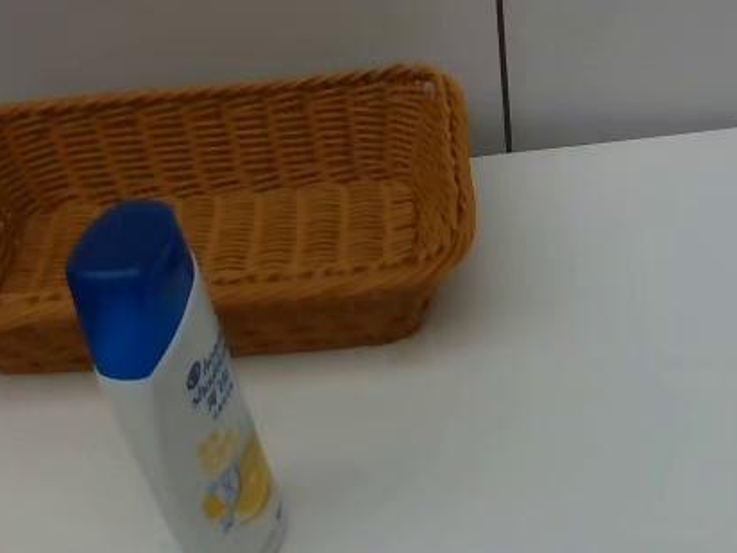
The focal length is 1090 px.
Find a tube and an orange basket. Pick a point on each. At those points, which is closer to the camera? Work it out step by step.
Tube: at (183, 414), depth ~ 39.2 cm
Orange basket: at (201, 199), depth ~ 68.7 cm
Compare the depths: 39.2 < 68.7
Answer: tube
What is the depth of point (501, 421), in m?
0.534
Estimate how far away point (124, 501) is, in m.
0.518
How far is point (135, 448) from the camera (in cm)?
40.0
